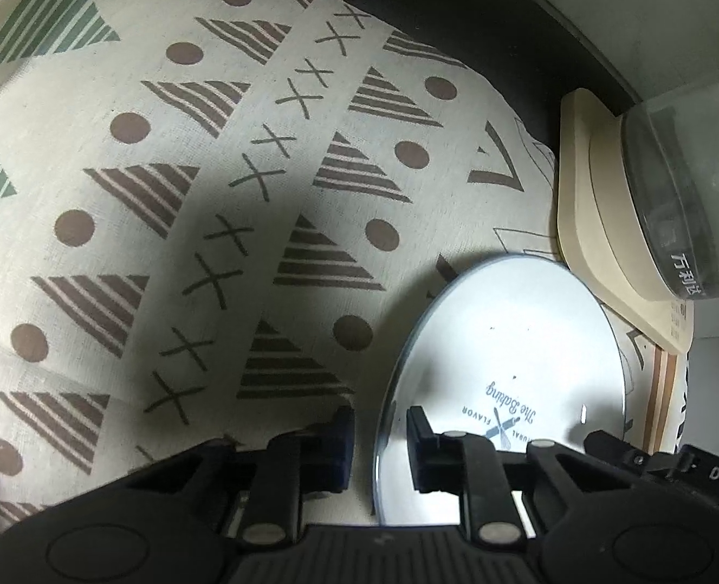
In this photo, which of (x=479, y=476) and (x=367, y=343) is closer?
(x=479, y=476)

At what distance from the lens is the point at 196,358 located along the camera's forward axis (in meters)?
0.138

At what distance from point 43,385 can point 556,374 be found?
246mm

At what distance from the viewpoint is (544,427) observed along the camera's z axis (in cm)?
20.4

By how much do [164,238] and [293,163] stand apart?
0.201ft

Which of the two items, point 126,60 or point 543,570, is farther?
point 126,60

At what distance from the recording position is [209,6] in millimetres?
154

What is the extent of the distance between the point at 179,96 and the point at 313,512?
0.595ft

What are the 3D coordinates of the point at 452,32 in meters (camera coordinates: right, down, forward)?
(0.054, -0.159, 0.207)

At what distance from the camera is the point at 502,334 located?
0.197 meters

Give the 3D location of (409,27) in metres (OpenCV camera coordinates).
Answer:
(0.026, -0.152, 0.196)

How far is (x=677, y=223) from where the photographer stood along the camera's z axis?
17.5 cm

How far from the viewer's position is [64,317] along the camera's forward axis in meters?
0.118

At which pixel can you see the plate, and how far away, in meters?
[518, 349], 0.201 meters

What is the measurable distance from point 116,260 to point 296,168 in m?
0.082

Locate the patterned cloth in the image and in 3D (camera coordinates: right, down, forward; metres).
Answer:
(182,240), at (-0.066, -0.020, 0.142)

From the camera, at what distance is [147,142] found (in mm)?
139

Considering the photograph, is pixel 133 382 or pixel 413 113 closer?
pixel 133 382

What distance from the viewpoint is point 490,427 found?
0.188 meters
